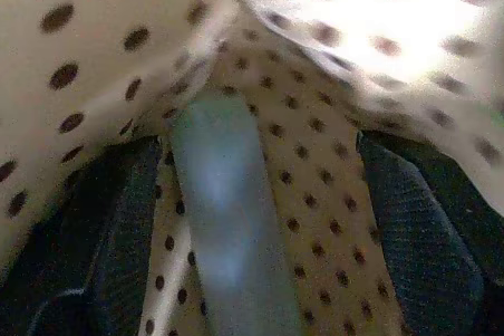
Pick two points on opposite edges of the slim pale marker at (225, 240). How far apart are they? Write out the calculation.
True span ≈ 2.4 cm
Endpoints: (193, 248), (280, 229)
Apparent span = √((280 - 193)² + (248 - 229)²) = 89 px
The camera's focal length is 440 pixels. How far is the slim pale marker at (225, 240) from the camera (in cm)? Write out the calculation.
Depth = focal length × true span / apparent span = 440 × 2.4 / 89 = 11.9 cm
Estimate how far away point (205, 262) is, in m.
0.116
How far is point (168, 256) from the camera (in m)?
0.118
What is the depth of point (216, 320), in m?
0.117
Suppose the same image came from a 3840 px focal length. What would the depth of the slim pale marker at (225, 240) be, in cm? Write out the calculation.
Depth = focal length × true span / apparent span = 3840 × 2.4 / 89 = 103.6 cm
